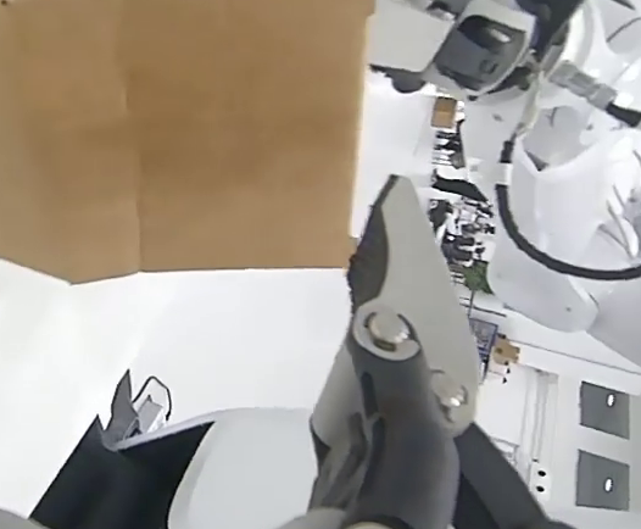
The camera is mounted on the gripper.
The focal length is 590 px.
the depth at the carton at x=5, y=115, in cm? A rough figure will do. I'd estimate 13 cm.
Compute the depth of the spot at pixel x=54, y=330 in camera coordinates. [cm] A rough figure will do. Somewhere near 28 cm.
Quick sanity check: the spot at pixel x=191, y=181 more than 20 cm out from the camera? nope
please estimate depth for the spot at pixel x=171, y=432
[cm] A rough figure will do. About 74 cm.
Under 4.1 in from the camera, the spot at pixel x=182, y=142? nope
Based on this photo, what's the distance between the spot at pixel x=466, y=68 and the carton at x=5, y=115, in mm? About 172 mm apart.
